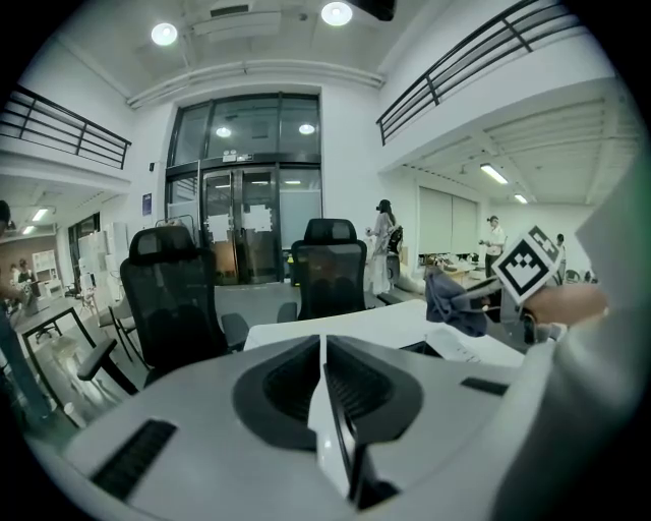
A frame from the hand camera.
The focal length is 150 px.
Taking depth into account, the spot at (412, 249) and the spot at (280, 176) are 3.45 m apart.
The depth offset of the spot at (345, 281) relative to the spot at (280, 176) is -1.82 m.
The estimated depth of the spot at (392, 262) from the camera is 2.21 m.
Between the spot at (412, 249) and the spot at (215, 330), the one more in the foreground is the spot at (215, 330).
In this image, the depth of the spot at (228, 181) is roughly 2.60 m.
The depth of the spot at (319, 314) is 0.98 m.
